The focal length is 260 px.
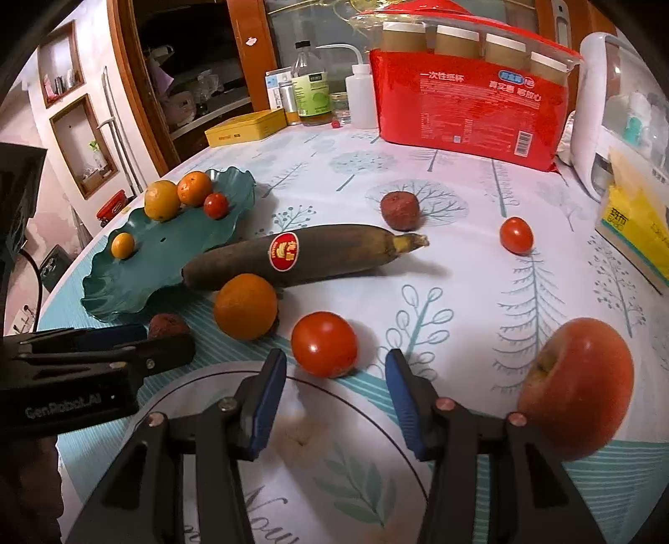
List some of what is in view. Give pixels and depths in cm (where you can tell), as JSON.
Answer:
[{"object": "green-labelled glass bottle", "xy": [312, 94]}, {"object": "tomato", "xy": [324, 344], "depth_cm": 11.6}, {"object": "yellow tin box", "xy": [247, 128], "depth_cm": 43.2}]

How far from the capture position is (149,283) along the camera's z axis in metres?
0.196

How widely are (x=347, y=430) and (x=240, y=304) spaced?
0.085 m

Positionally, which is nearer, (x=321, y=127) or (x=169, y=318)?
(x=169, y=318)

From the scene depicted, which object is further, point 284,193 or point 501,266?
point 284,193

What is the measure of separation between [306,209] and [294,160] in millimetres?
147

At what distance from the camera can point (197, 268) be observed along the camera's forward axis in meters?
0.149

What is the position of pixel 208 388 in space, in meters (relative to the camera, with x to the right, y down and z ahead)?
(-0.077, 0.060, 0.133)

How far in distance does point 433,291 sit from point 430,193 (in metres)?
0.126

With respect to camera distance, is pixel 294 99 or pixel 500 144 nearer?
pixel 500 144

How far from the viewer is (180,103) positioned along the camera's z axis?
3.024 ft

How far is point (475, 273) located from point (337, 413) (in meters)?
0.130

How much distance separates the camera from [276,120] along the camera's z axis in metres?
0.461

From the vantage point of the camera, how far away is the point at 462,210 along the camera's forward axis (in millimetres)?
210

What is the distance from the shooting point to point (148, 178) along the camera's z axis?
41.68 inches

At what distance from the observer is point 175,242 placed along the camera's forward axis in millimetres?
231

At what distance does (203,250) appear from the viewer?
8.20 inches

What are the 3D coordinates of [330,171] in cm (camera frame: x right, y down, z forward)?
(-0.6, -14.1, 28.7)
